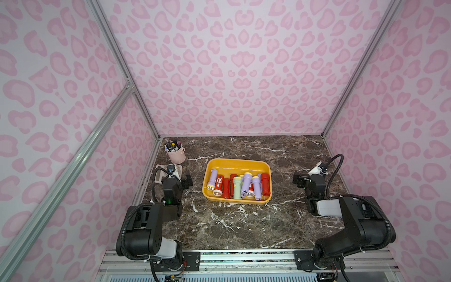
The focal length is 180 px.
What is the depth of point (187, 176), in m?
0.855
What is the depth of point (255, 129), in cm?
123.4
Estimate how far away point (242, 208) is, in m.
0.903
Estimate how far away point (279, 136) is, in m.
1.230
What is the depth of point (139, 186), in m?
1.041
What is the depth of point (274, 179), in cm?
100.4
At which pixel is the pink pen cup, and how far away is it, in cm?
(177, 157), 105.5 cm
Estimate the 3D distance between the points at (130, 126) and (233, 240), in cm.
80.8
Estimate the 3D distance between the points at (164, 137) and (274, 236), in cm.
93.2
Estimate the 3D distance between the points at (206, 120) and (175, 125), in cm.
21.9
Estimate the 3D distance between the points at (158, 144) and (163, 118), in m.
0.189
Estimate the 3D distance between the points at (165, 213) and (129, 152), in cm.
55.2
